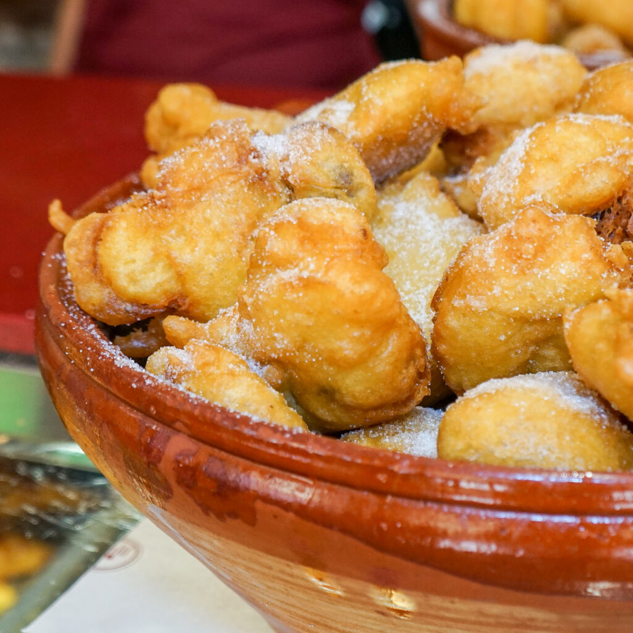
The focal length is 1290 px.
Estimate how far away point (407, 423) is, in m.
0.308
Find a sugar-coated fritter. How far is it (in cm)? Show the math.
Position in the image: (203, 220)
Edge pixels: (76, 297), (345, 137)
Apparent size = √((345 − 76)² + (297 − 137)²) = 313 px
True size ≈ 8.0 cm
Distance = focal length × true size ÷ apparent size = 1290 × 8.0 ÷ 313 = 33.0 cm
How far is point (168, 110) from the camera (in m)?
0.409
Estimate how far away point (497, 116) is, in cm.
37.8
